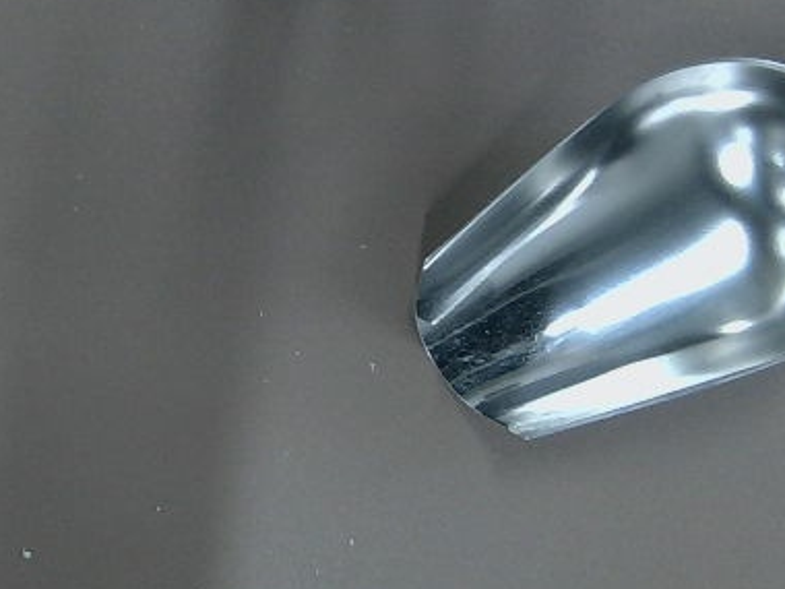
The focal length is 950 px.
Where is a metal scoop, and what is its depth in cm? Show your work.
Pixel: (703, 230)
Edges: (632, 94), (727, 379)
Size in pixels = sqrt((727 - 632)^2 + (379 - 94)^2) = 300 px
Real size ≈ 9.6 cm
Depth = focal length * real size / size in pixels = 950 * 9.6 / 300 = 30.4 cm
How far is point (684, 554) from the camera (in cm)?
33.1
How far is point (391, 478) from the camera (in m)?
0.338
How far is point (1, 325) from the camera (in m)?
0.348
